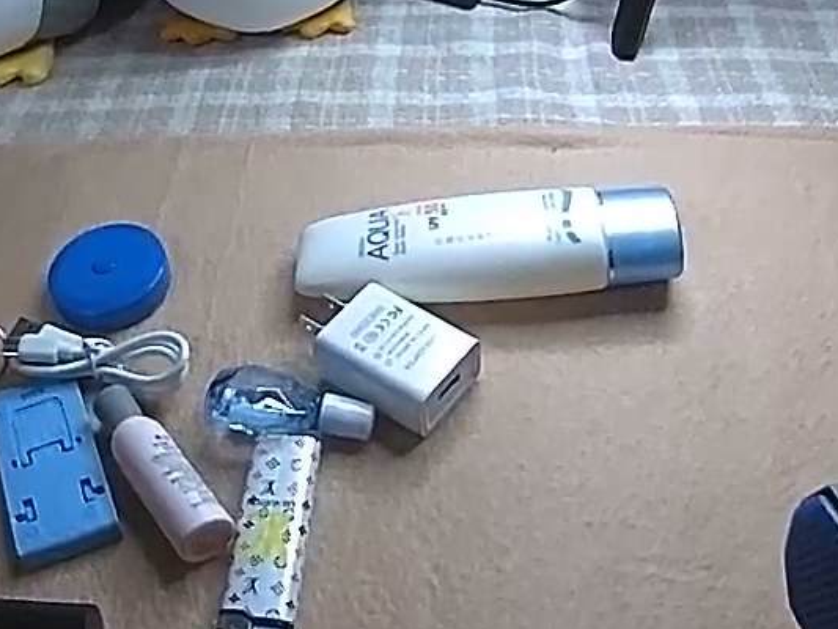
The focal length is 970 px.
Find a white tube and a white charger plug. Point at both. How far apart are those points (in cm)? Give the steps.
White tube: at (573, 238), depth: about 34.6 cm
White charger plug: at (389, 351), depth: about 32.2 cm
Difference across the image: about 7.6 cm
Depth difference = 34.6 - 32.2 = 2.4 cm
Total distance = sqrt(difference across the image^2 + depth difference^2) = sqrt(7.6^2 + 2.4^2) = 8.0 cm
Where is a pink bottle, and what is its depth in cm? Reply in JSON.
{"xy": [145, 450], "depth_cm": 30.4}
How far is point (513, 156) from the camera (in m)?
0.42
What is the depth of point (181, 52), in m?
0.51
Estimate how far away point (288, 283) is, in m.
0.38
